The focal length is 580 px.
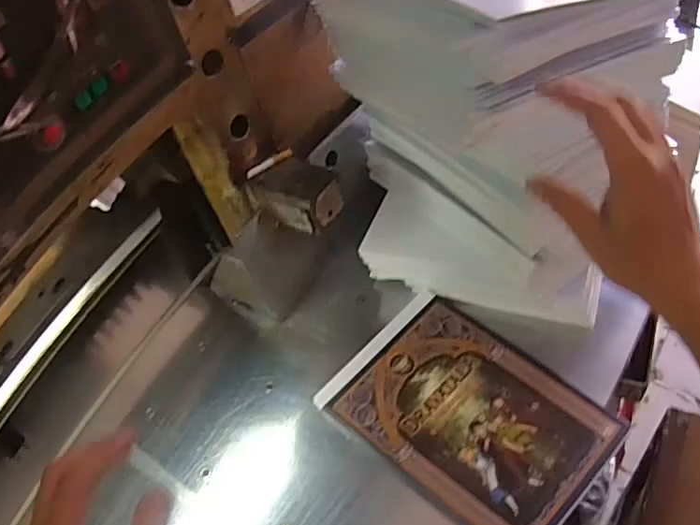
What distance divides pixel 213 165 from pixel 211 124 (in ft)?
0.19

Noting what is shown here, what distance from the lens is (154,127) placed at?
55.0 cm

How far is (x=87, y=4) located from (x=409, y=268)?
1.641ft

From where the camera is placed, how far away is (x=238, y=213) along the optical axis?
714mm

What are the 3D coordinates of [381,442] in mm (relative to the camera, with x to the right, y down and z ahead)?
(34, 200, 626)

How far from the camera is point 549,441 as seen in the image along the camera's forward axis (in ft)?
1.91

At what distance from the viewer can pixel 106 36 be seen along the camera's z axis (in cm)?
42.5

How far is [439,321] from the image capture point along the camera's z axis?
0.70 meters

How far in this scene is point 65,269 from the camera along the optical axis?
61.0 cm

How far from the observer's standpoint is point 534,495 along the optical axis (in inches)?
21.50

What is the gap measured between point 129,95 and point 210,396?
54.7 cm

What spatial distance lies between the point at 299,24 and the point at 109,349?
656mm

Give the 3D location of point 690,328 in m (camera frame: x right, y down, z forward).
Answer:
(0.213, 0.033, 0.319)

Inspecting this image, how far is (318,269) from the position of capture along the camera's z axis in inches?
31.46

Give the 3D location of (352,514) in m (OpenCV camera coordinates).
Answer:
(0.000, 0.278, 0.602)

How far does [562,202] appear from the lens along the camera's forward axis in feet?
1.18
